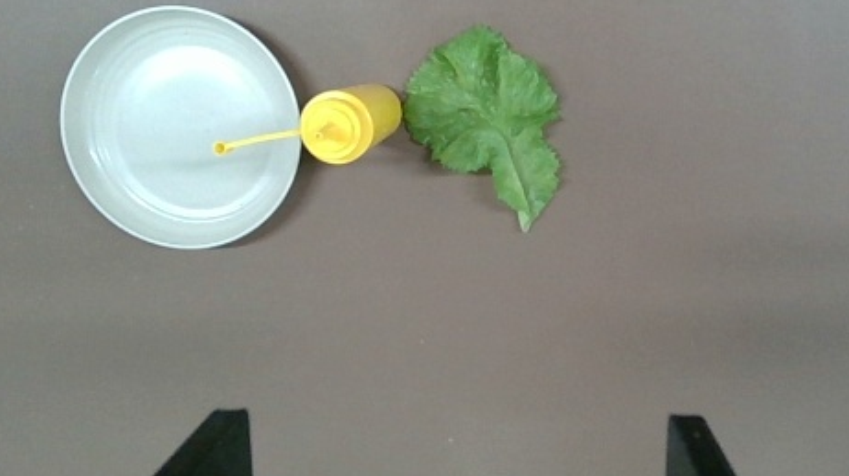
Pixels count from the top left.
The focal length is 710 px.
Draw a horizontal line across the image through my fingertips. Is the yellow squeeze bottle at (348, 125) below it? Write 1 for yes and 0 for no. 0.
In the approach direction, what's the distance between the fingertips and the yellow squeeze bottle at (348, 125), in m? 0.292 metres more.
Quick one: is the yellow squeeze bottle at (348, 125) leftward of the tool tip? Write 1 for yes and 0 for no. 1
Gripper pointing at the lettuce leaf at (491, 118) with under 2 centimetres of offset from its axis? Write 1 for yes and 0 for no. 0
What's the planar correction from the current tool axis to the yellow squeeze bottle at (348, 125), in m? Move 0.089 metres left and 0.055 metres up.
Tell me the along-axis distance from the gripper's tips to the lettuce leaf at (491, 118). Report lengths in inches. Around 16.9 inches to go.
